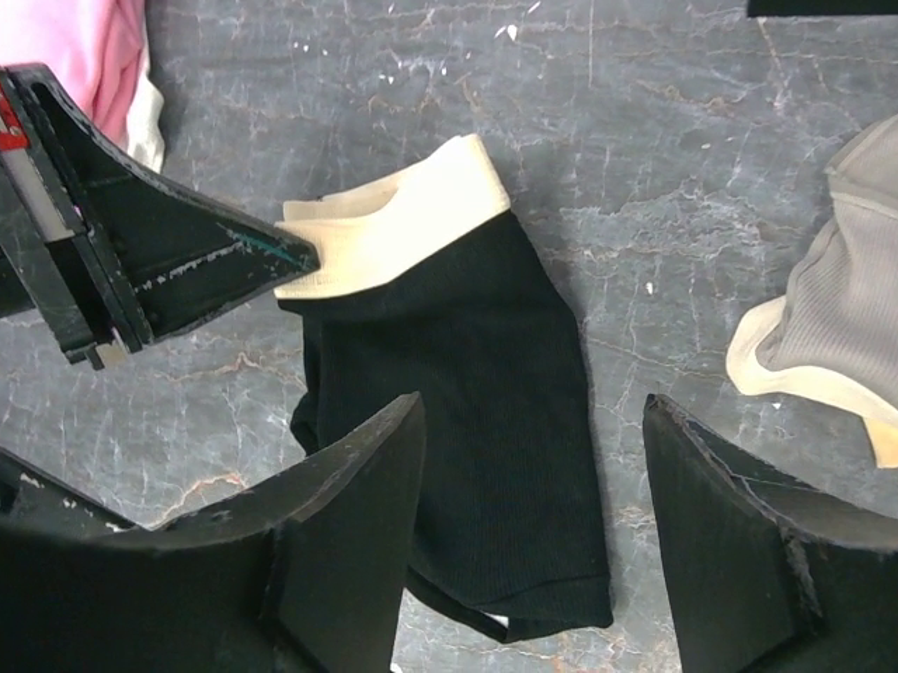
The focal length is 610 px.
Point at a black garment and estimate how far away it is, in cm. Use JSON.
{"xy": [462, 335], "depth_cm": 30.0}
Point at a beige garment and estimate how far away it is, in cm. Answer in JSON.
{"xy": [375, 227], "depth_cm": 28.4}
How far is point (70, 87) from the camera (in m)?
0.336
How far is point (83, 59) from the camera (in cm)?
34.0
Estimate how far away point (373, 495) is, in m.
0.102
